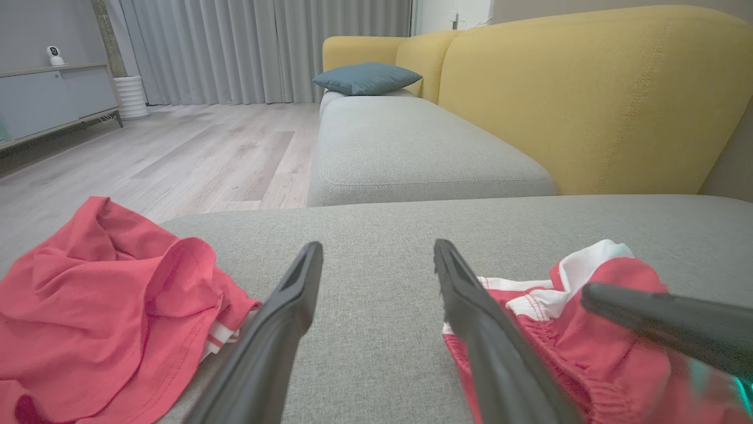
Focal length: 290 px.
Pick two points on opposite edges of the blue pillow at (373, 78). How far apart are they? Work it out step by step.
True span ≈ 63.0 cm
Edge pixels: (313, 78), (419, 78)
Apparent span = 419 − 313 = 106 px
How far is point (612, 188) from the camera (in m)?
0.60
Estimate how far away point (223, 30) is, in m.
2.95
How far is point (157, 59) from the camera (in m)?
3.00
